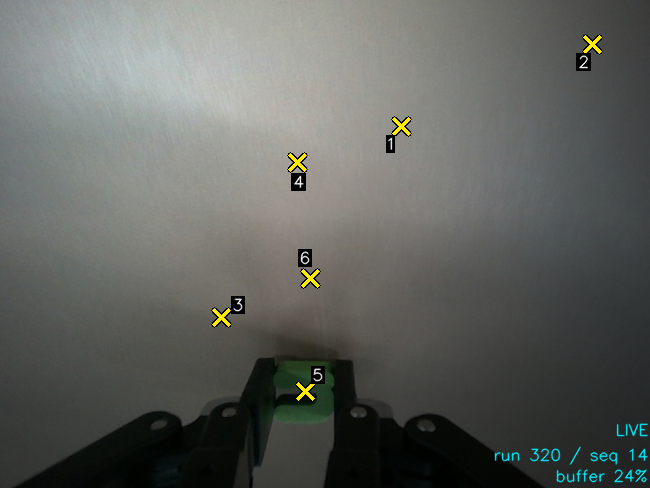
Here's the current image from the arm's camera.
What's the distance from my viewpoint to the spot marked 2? 137 mm
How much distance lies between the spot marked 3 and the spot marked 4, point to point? 69 mm
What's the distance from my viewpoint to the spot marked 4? 147 mm
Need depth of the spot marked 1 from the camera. 144 mm
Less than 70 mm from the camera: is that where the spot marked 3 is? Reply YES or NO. NO
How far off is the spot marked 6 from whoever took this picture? 156 mm
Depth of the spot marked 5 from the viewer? 152 mm
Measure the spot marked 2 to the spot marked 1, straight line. 72 mm
